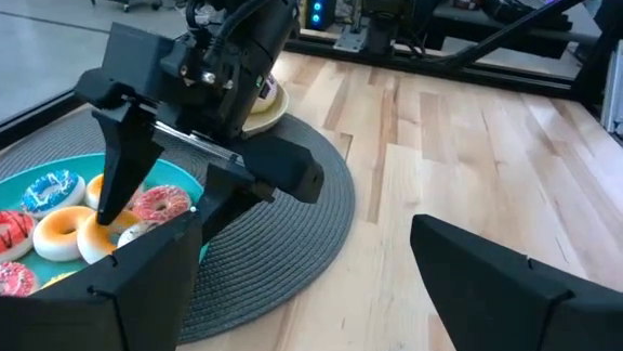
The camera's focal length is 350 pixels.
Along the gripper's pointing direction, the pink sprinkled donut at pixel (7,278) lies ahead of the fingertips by 92 mm.
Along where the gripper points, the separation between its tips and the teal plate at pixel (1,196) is 165 mm.
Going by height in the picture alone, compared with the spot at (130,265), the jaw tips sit higher.
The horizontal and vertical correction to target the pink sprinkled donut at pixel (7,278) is 190 mm to the left and 92 mm down.
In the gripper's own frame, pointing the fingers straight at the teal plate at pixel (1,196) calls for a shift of 243 mm to the left and 67 mm down.
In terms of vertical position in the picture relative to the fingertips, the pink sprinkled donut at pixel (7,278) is further down.
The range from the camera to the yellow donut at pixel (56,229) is 263 mm.
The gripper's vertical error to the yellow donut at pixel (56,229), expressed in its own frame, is 79 mm down.
